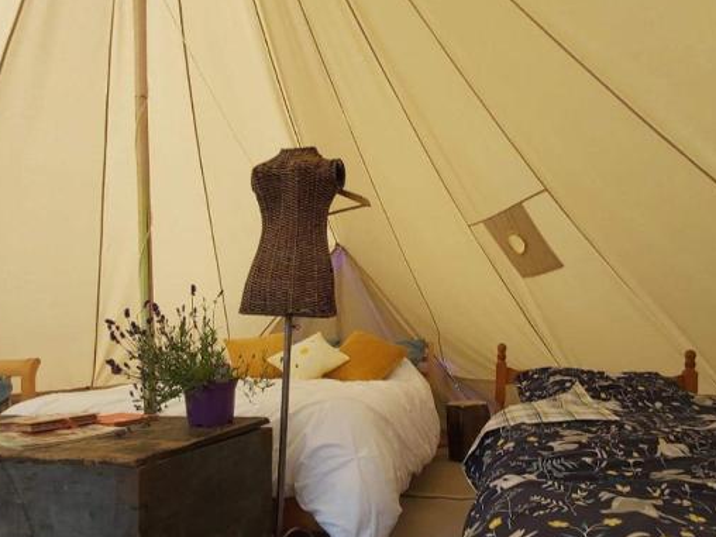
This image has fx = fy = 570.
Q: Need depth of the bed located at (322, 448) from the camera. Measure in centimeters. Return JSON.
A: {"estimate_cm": 205.8}
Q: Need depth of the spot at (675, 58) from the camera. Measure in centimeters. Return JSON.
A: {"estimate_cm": 177.3}
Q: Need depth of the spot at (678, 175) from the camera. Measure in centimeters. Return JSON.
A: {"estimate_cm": 207.6}
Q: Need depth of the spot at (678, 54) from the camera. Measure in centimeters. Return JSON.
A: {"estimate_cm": 176.0}
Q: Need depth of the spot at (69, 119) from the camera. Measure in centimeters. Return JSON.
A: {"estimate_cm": 284.2}
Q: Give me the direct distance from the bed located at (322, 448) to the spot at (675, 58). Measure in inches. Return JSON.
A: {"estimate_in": 68.2}
